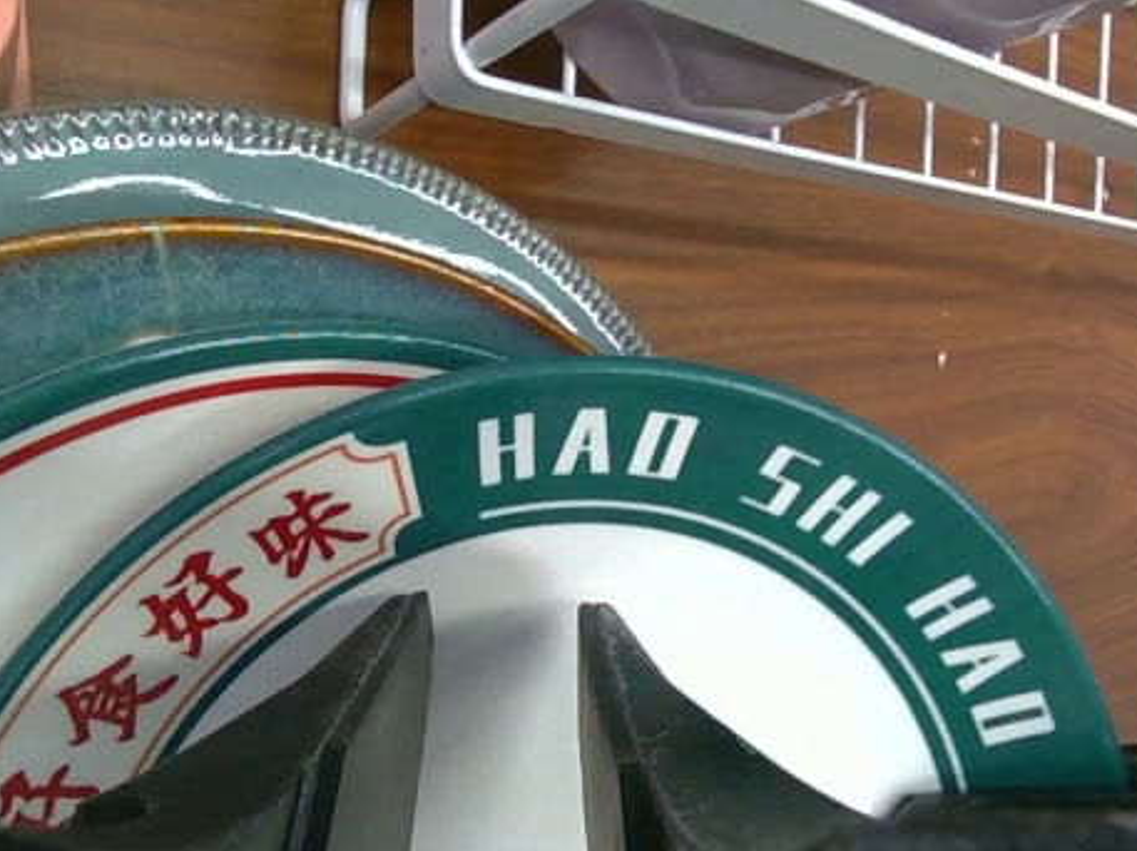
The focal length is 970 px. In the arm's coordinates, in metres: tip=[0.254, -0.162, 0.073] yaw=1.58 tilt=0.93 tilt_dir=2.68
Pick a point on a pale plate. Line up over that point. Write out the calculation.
Pale plate: pixel (804, 578)
Where the gripper would land: (482, 617)
Gap right in the image ≈ 0.052 m
Gap up in the image ≈ 0.005 m
Image right, in the arm's axes = (cos(yaw), sin(yaw)) = (cos(1.58), sin(1.58)) = (-0.009, 1.000)
Image up, in the arm's axes = (-sin(yaw), cos(yaw)) = (-1.000, -0.009)
Move = gap right × image right + gap up × image up = 0.052 × (-0.009, 1.000) + 0.005 × (-1.000, -0.009) = (-0.005, 0.052) m
Target = tip + move = (0.254, -0.162) + (-0.005, 0.052) = (0.249, -0.110) m
Distance to move = √((-0.005)² + 0.052²) = 0.052 m
Lined up to begin with (within 0.02 m)? 0.052 ≥ 0.02, so no
